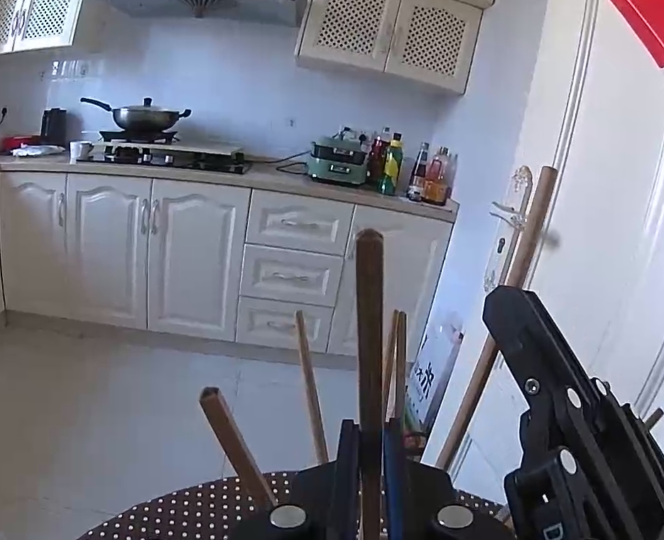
Q1. How much farther into the scene does pixel column 161, row 73 lie than pixel column 121, row 532? Use a full sentence.
A1. The additional distance from the camera to pixel column 161, row 73, beyond pixel column 121, row 532, is 63.6 inches.

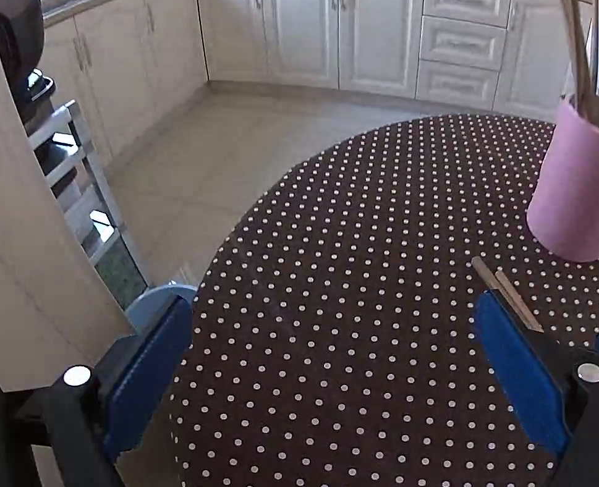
Q2. How much farther into the scene does pixel column 230, row 140 lie than pixel column 580, row 285? Use a full sentence.
A2. The additional distance from the camera to pixel column 230, row 140, beyond pixel column 580, row 285, is 56.9 inches.

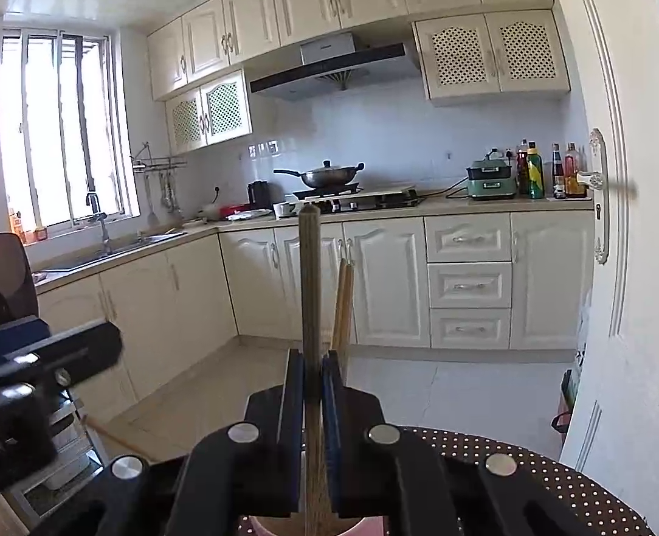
Q3. How much farther into the scene does pixel column 257, row 97 lie than pixel column 104, row 276? Use a full sentence.
A3. The additional distance from the camera to pixel column 257, row 97, beyond pixel column 104, row 276, is 29.0 inches.

